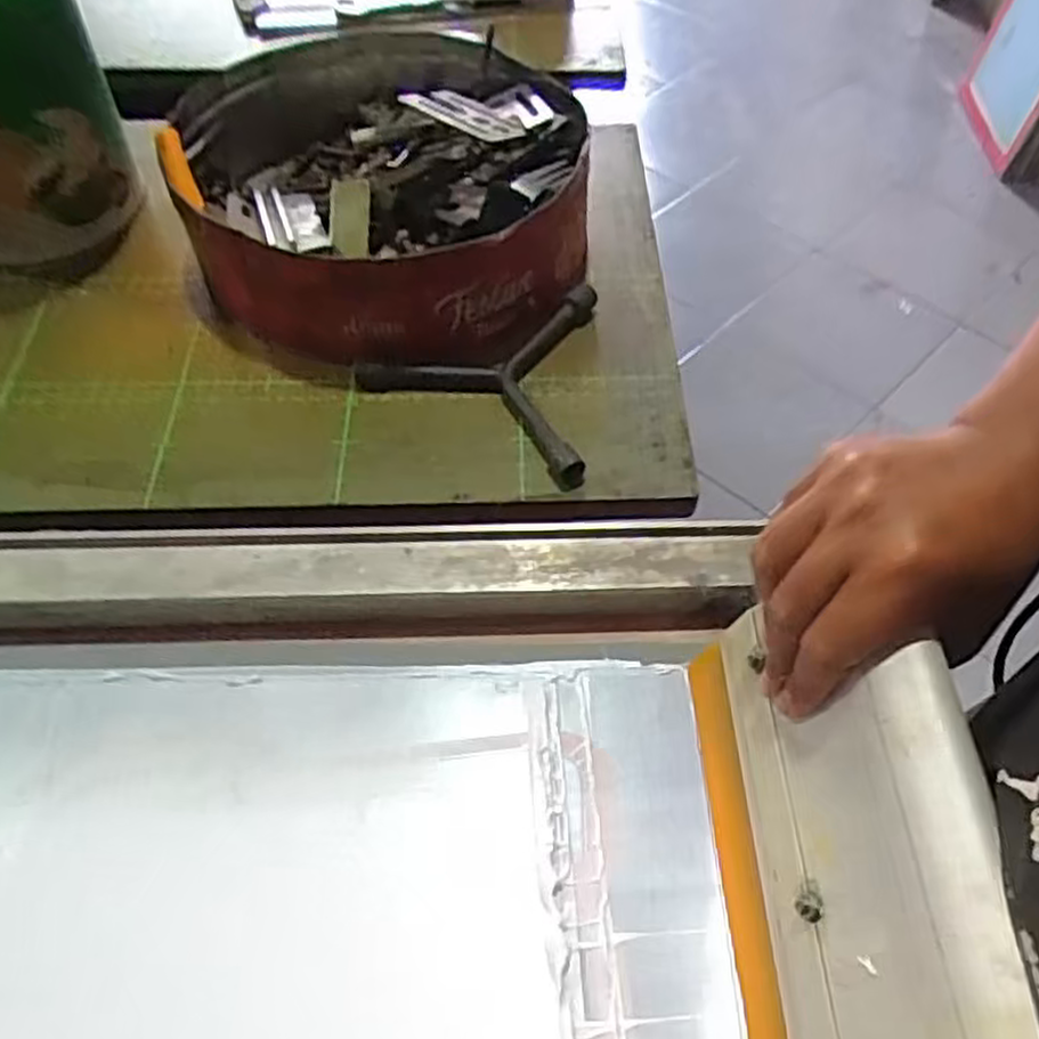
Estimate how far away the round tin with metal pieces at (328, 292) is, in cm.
56.3
